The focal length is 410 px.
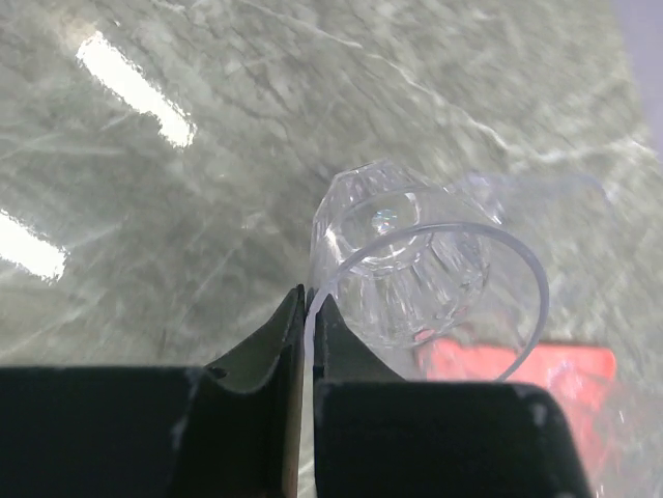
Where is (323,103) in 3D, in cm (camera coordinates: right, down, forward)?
(-0.4, -9.3, 25.4)

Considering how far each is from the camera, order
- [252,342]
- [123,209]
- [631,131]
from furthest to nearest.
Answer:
[631,131] > [123,209] > [252,342]

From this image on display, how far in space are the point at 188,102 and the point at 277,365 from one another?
0.618 ft

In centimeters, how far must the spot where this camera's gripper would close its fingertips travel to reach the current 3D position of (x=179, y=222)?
12.4

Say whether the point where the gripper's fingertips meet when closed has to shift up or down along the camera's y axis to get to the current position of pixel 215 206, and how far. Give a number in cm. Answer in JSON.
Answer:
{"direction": "up", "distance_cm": 4.4}

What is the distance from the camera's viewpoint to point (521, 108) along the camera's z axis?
0.325 meters

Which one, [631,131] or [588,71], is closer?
[588,71]

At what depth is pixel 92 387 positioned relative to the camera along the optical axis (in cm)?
3.3

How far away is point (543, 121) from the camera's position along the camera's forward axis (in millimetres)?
339

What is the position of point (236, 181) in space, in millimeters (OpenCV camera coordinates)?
(-56, -42, 244)

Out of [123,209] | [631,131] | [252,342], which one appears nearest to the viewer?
[252,342]

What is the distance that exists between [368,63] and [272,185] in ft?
0.327

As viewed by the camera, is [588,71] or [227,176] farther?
[588,71]

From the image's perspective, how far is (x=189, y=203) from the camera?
236mm

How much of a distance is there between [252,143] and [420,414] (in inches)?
9.09

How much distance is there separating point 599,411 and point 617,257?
0.212m

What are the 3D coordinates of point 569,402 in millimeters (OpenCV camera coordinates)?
(279, 175, 467)

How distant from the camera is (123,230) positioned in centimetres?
22.5

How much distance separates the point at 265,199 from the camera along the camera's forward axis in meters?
0.255

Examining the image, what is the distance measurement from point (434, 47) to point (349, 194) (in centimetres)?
11.7

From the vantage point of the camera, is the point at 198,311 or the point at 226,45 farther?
the point at 198,311

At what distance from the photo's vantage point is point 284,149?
0.825ft

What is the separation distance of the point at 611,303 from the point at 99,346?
508mm

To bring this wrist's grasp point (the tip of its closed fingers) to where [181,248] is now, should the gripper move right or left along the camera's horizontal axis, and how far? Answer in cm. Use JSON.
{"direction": "left", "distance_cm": 8.2}

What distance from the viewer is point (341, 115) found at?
0.261 m

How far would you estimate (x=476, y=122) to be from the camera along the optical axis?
0.309 meters

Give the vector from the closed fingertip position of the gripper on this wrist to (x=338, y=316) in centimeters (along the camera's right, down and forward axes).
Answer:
(0.8, 0.1, -3.4)
